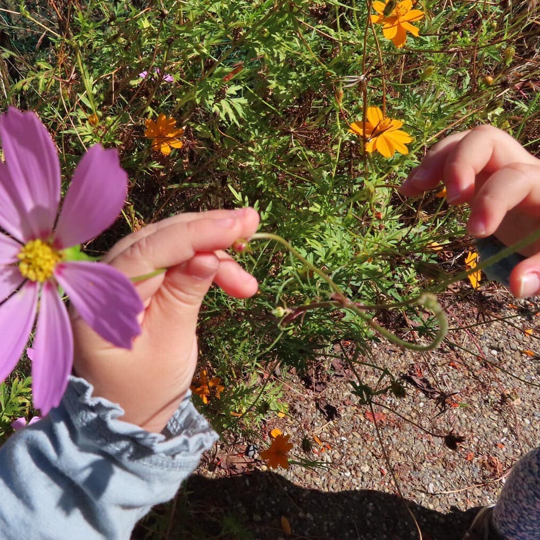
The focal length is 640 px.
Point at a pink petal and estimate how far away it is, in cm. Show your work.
Pixel: (52, 350)
Edge pixels: (45, 414), (55, 285)
Apparent span = sqrt((55 - 45)^2 + (414 - 285)^2) = 129 px
Actual span: about 3.7 cm
Distance = focal length * actual span / apparent span = 640 * 3.7 / 129 = 18.4 cm
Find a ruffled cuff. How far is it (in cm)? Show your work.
Pixel: (134, 438)
Edge pixels: (55, 410), (207, 448)
Apparent span = sqrt((207 - 55)^2 + (448 - 410)^2) = 157 px
Actual span: about 5.4 cm
Distance = focal length * actual span / apparent span = 640 * 5.4 / 157 = 22.0 cm
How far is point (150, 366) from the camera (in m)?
0.217
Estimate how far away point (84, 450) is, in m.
0.221
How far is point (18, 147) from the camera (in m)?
0.184
